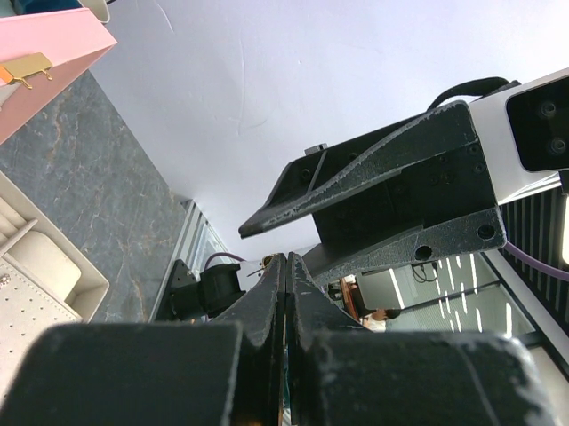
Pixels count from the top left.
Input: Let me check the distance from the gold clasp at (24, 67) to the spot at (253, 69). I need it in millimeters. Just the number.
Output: 581
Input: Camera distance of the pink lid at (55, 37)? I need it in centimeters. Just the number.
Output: 19.5
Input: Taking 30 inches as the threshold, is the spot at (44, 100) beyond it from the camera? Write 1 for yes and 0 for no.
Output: 0
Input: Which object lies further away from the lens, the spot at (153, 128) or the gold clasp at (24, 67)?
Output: spot at (153, 128)
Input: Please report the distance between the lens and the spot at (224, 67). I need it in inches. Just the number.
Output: 27.2
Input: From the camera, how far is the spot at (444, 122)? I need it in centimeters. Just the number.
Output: 16.5
